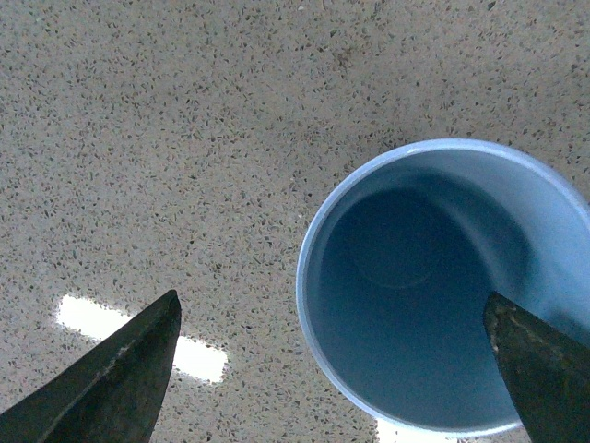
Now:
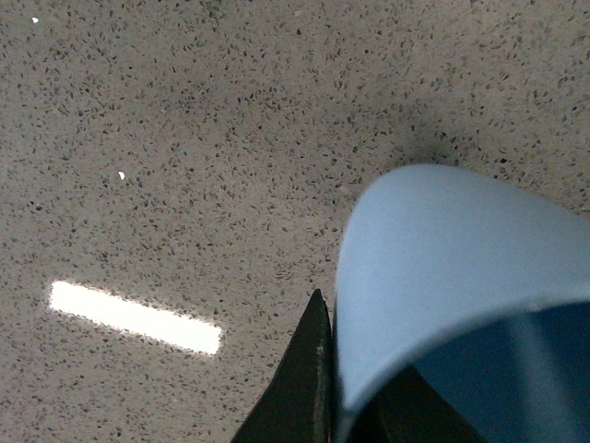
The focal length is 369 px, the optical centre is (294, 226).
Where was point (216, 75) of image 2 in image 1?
[341, 113]
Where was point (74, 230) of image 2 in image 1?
[192, 242]
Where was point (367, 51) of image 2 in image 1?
[480, 102]
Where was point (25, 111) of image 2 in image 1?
[160, 132]
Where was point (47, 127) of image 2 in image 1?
[179, 148]
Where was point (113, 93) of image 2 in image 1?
[245, 122]
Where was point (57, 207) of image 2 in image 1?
[179, 220]
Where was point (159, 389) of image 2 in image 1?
[254, 398]
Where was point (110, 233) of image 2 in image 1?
[226, 247]
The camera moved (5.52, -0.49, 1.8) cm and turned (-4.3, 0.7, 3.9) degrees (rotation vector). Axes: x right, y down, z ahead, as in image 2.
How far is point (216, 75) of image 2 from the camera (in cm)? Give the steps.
Match in image 1: (341, 113)
Lens distortion: small
Corrected for the turn = (341, 113) rotated by (4.3, -0.7, -3.9) degrees = (329, 79)
Disparity in x = 329 - 216 = 113 px
Pixels from centre = 329 - 294 = 35 px
Depth = (focal length × move right - pixels from centre × move ahead) / disparity = (369 × 5.52 - 35 × 1.8) / 113 = (2036.88 - 63) / 113 = 1973.88 / 113 = 17.5 cm
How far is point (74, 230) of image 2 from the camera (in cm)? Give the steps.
Match in image 1: (192, 242)
Lens distortion: small
Corrected for the turn = (192, 242) rotated by (4.3, -0.7, -3.9) degrees = (188, 221)
Disparity in x = 188 - 74 = 114 px
Pixels from centre = 188 - 294 = -106 px
Depth = (focal length × move right - pixels from centre × move ahead) / disparity = (369 × 5.52 - (-106) × 1.8) / 114 = (2036.88 - (-190.8)) / 114 = 2227.68 / 114 = 19.5 cm
